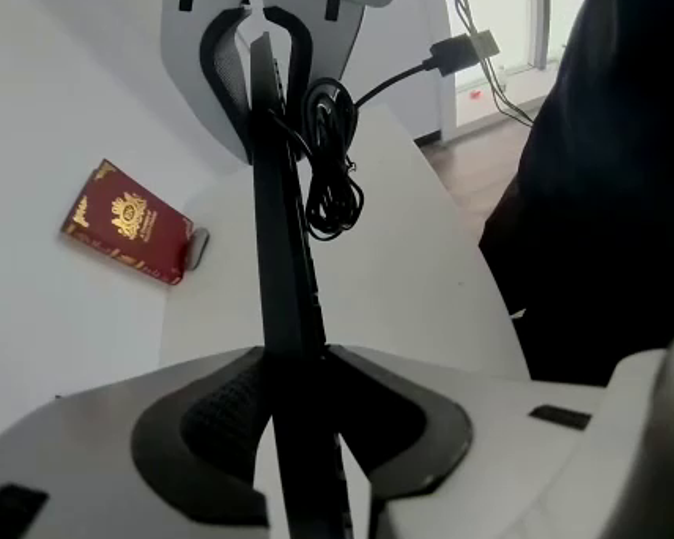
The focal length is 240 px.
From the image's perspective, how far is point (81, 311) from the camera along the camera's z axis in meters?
0.27

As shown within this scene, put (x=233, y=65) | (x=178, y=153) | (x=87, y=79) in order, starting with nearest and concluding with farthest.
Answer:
(x=233, y=65) < (x=87, y=79) < (x=178, y=153)

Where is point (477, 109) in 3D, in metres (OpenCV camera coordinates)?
(0.912, -0.921, 1.189)

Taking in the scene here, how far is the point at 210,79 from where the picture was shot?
0.289 feet

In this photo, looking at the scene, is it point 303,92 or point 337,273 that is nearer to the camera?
point 303,92

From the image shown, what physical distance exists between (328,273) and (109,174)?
0.47 m

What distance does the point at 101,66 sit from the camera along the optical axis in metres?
0.26

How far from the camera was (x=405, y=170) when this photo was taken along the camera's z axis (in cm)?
38.3

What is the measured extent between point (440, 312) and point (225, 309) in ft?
1.15

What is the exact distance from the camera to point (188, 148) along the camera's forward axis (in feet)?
1.89

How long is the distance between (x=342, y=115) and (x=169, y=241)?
1.655 ft

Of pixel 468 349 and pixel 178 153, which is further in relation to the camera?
pixel 178 153

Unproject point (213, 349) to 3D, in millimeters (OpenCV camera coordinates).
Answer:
(-216, 152, 391)

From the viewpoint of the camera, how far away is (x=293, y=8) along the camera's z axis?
67 mm

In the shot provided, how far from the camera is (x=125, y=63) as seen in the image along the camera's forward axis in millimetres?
318

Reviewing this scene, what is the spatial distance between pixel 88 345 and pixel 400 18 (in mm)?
1412

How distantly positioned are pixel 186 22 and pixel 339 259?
33.6cm

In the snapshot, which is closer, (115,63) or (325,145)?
(325,145)

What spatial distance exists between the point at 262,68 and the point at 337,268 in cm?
28.5

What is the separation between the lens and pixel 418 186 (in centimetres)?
36.6

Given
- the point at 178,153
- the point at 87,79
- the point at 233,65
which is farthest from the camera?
the point at 178,153

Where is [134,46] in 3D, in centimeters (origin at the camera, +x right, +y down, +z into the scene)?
(-55.7, -62.4, 33.2)

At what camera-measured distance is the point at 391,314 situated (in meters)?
0.32
